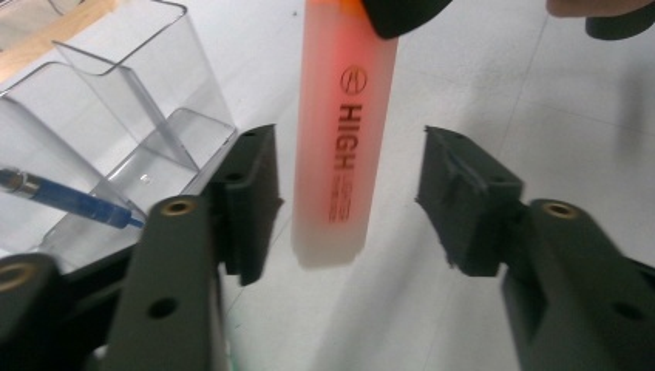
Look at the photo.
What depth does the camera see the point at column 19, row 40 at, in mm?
364 mm.

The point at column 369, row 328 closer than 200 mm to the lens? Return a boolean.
True

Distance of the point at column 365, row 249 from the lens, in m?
0.178 m.

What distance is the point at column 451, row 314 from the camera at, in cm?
15.6 cm.

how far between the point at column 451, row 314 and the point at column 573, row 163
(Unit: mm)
122 mm.

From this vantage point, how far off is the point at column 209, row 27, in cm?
31.2 cm.

